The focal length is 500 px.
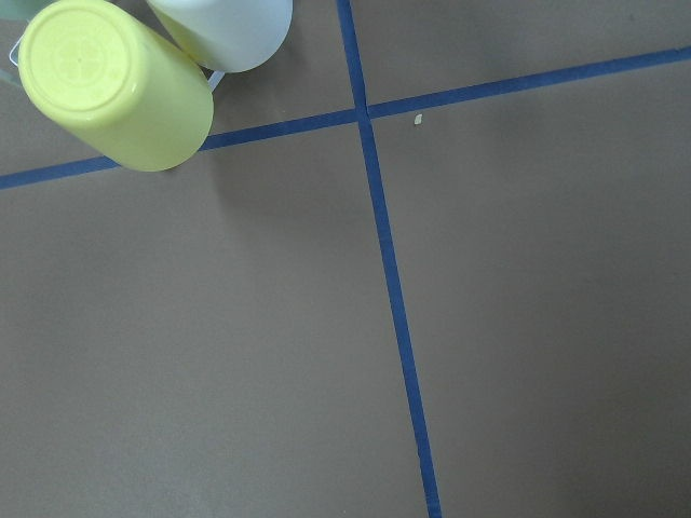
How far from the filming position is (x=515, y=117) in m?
0.367

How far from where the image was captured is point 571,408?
378 millimetres

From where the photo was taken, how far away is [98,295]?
0.377 metres

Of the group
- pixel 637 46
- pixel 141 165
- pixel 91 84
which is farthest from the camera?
pixel 637 46

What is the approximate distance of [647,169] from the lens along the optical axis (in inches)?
14.50

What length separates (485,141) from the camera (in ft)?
1.209

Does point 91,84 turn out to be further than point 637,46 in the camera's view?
No

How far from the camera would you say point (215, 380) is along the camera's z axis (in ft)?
1.244

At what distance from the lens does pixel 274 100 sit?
0.369 metres

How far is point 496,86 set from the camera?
0.367m

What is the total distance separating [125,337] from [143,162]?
16.3 cm

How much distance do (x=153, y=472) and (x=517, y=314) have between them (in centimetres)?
30.1

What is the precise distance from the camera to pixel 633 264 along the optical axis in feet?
1.219

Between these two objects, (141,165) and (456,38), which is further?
(456,38)

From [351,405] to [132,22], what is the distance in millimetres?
284

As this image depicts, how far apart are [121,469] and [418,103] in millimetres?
356

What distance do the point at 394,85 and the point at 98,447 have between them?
35.2 centimetres

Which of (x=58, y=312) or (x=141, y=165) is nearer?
(x=141, y=165)

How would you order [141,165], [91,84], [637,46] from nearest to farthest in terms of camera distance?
1. [91,84]
2. [141,165]
3. [637,46]

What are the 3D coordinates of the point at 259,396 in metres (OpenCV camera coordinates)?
(-0.065, 0.102, 0.379)

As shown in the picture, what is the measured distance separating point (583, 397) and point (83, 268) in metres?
0.387

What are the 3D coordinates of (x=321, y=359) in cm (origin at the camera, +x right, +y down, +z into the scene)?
(-1.9, 7.4, 37.8)

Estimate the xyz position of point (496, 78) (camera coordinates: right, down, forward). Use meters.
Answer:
(0.109, -0.134, 0.366)
